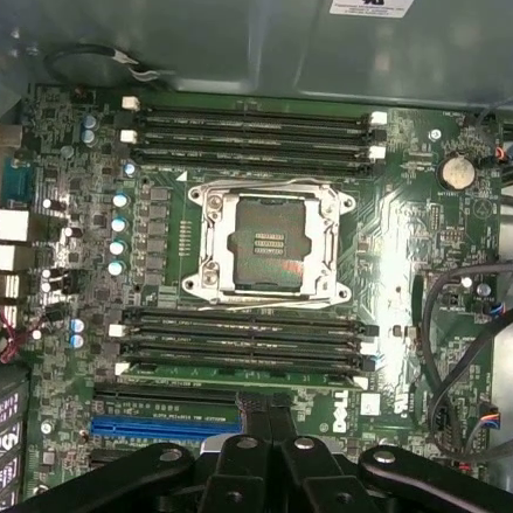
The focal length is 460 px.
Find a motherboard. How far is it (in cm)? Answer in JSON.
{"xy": [222, 244], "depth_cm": 28.0}
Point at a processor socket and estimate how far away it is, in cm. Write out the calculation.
Position in the image: (269, 233)
Edges: (202, 239), (338, 245)
Span in the image = √((338 - 202)² + (245 - 239)²) = 136 px
Actual span ≈ 8.4 cm
Distance = focal length × actual span / span in the image = 460 × 8.4 / 136 = 28.4 cm
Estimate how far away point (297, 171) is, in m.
0.284
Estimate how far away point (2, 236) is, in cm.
25.7
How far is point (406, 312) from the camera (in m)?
0.283
